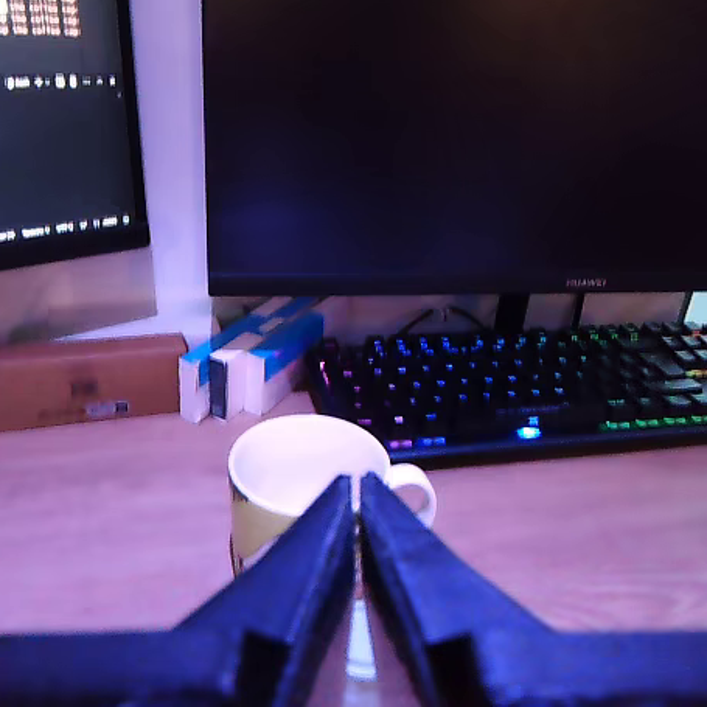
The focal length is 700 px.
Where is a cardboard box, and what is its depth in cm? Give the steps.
Pixel: (22, 387)
Edges: (73, 342), (82, 421)
Apparent span = sqrt((82 - 73)^2 + (421 - 342)^2) = 80 px
True span ≈ 5.7 cm
Depth = focal length * true span / apparent span = 700 * 5.7 / 80 = 49.9 cm
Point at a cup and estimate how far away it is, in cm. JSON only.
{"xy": [285, 459], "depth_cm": 38.8}
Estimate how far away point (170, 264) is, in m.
0.559
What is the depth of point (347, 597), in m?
0.106
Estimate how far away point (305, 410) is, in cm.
54.1
